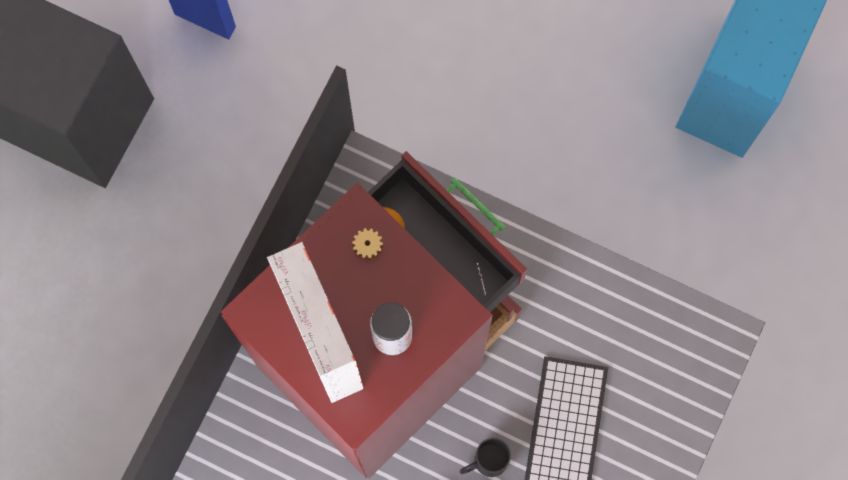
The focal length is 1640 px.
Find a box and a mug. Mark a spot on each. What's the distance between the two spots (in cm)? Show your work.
Box: pixel (316, 322), depth ≈ 240.1 cm
Mug: pixel (490, 458), depth ≈ 325.0 cm
Difference in the image plane ≈ 42.6 cm
Depth difference = 325.0 − 240.1 = 84.9 cm
Total distance = √(difference in the image plane² + depth difference²) = √(42.6² + 84.9²) = 95.0 cm
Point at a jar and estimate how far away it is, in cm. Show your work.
Position in the image: (391, 328)
Edges: (372, 332), (411, 324)
Span in pixels = √((411 − 372)² + (332 − 324)²) = 40 px
Physical span ≈ 6.1 cm
Distance = focal length × physical span ÷ span in pixels = 1640 × 6.1 ÷ 40 = 250.1 cm
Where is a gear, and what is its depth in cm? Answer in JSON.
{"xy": [365, 239], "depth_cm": 271.9}
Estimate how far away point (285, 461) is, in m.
3.254
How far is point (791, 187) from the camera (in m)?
4.131
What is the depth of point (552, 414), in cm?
325.7
